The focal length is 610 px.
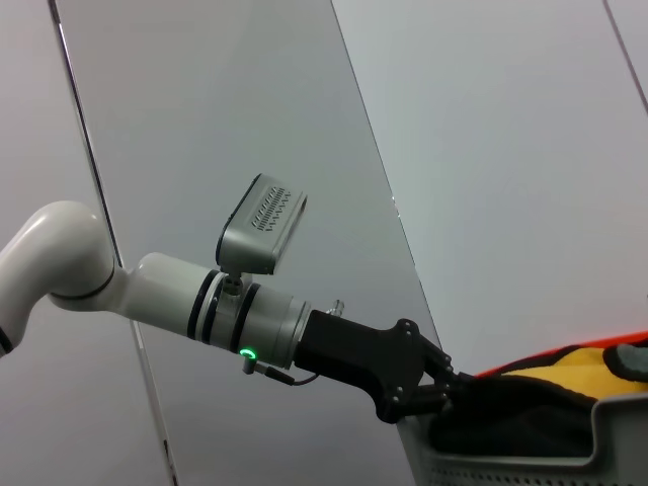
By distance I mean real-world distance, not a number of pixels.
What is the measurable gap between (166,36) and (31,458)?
56.5cm

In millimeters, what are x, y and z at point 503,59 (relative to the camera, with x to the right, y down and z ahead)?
(195, -209, 697)

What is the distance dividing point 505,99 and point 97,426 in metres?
0.59

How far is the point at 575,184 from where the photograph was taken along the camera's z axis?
640mm

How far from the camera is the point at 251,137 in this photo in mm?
863

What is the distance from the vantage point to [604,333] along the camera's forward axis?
2.077 feet

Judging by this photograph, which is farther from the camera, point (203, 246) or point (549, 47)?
point (203, 246)

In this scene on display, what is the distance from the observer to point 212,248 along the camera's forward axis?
802 millimetres

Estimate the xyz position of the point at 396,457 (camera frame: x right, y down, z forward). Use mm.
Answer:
(83, 270, 782)

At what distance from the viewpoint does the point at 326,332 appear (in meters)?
0.49

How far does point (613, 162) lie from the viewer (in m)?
0.60

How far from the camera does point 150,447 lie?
27.74 inches

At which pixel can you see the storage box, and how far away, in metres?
[527,467], 0.406 metres

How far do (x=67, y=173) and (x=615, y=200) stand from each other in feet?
2.09

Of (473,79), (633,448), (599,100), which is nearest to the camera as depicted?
(633,448)

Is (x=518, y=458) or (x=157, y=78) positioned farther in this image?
(x=157, y=78)

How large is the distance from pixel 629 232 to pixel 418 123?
32.9cm

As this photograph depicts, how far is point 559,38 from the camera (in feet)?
2.08
